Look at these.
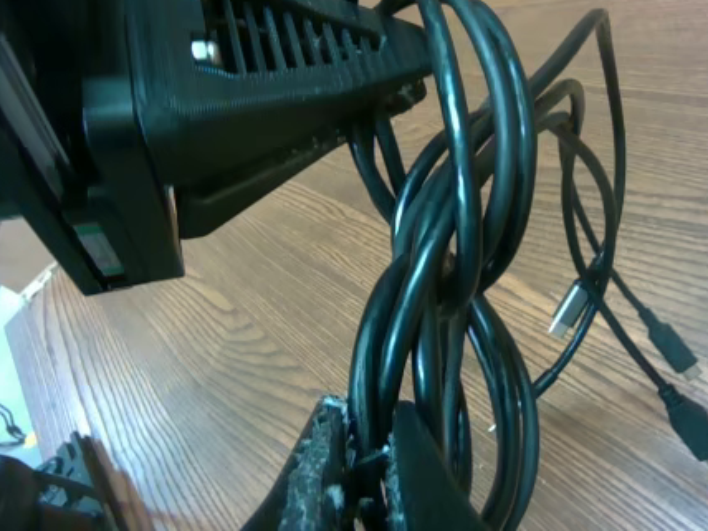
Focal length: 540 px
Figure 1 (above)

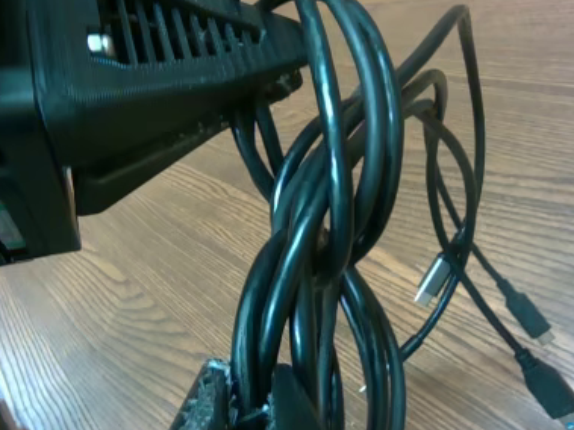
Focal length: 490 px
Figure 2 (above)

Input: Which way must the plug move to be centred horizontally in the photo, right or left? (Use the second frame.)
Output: left
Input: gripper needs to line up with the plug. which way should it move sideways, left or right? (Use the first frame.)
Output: right
